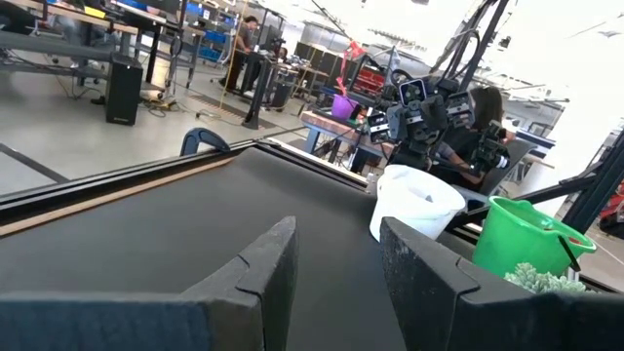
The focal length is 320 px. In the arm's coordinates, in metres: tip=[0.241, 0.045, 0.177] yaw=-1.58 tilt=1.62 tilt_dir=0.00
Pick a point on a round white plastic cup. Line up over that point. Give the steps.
Round white plastic cup: at (416, 199)
Going straight down, the gripper lands: below the picture
Offset right in the picture ~ 0.185 m
Offset up in the picture ~ 0.368 m
Picture right, in the arm's axes = (cos(yaw), sin(yaw)) = (cos(-1.58), sin(-1.58)) = (-0.009, -1.000)
Picture up, in the arm's axes = (-sin(yaw), cos(yaw)) = (1.000, -0.009)
Move = offset right * picture right + offset up * picture up = 0.185 * (-0.009, -1.000) + 0.368 * (1.000, -0.009) = (0.366, -0.188) m
New position = tip + move = (0.241, 0.045) + (0.366, -0.188) = (0.607, -0.143) m
Distance to move = sqrt(0.366**2 + (-0.188)**2) = 0.411 m
Lined up before moving (within 0.02 m)? 0.411 >= 0.02, so no
